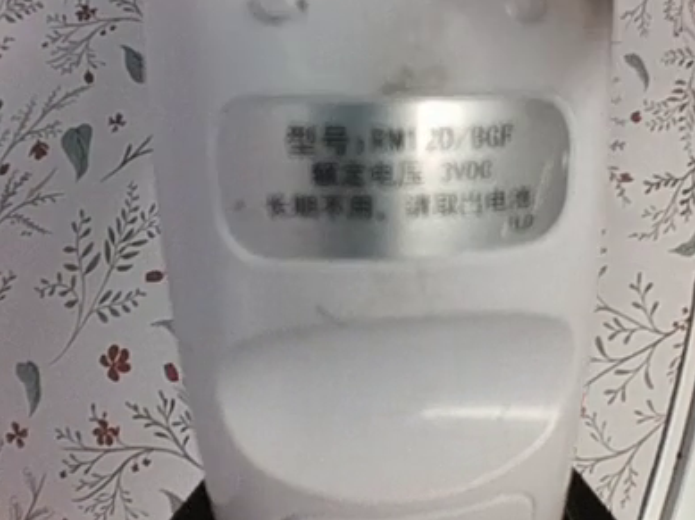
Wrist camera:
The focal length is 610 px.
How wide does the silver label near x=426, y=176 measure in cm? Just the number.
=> 1.4
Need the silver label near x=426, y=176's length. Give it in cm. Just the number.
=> 3.1
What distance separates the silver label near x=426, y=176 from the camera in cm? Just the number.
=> 5.1
